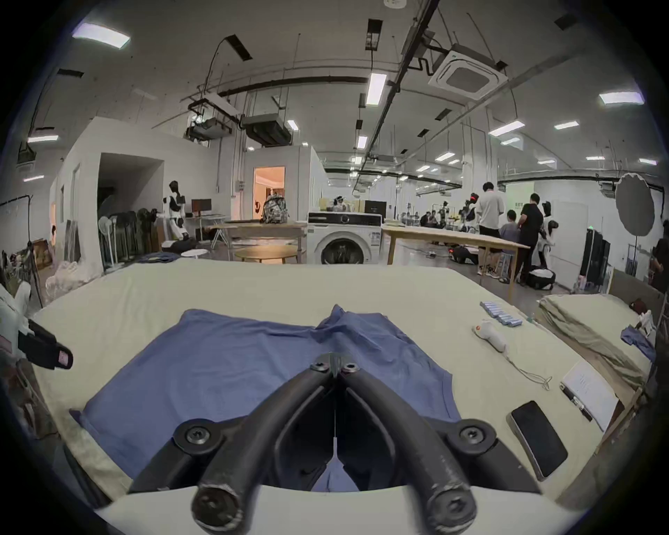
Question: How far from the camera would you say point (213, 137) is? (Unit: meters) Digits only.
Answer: 4.582

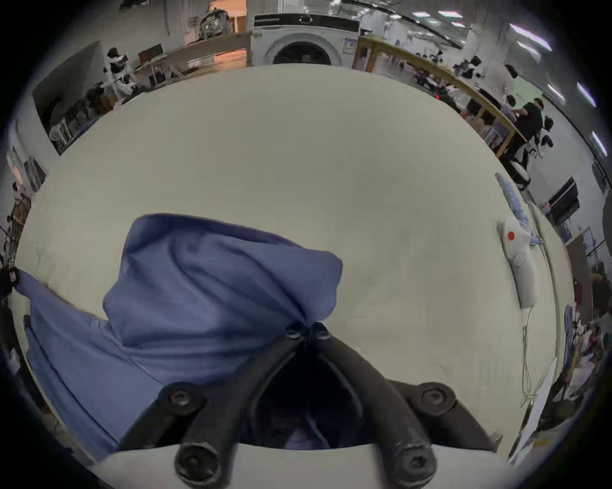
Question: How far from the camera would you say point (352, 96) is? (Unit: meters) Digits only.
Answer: 0.267

